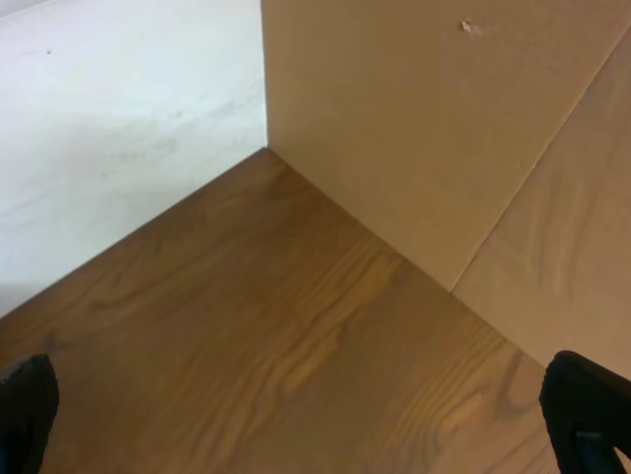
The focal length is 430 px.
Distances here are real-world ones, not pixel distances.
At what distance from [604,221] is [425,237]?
0.780 ft

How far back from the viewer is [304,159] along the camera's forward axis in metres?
0.721

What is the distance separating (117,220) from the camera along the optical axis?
2.094 ft

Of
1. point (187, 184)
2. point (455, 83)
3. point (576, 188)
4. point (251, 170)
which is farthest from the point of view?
point (251, 170)

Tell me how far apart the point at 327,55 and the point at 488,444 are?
521 millimetres

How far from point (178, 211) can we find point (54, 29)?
0.337 m

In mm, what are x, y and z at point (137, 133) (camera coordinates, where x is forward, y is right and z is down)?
(562, -237, -138)

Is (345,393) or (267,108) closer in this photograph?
(345,393)

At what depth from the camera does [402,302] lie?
24.77 inches

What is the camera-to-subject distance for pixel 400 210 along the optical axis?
24.00 inches

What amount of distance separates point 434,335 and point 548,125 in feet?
1.076

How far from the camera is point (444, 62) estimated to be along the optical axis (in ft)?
1.371

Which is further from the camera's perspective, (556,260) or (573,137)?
(556,260)

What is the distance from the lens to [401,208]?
1.985 feet

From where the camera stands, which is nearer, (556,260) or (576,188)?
(576,188)

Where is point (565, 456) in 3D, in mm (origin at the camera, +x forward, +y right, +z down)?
(93, 55, 48)

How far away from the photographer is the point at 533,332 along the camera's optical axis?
557mm

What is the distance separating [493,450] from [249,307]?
1.194ft

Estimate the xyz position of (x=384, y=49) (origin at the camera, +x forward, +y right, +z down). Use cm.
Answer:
(46.2, 7.5, -20.4)

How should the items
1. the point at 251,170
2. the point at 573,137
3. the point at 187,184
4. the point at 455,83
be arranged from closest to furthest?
1. the point at 573,137
2. the point at 455,83
3. the point at 187,184
4. the point at 251,170

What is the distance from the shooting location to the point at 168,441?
1.678 feet

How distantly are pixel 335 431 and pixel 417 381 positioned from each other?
12.6 centimetres

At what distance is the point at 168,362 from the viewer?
0.565 m
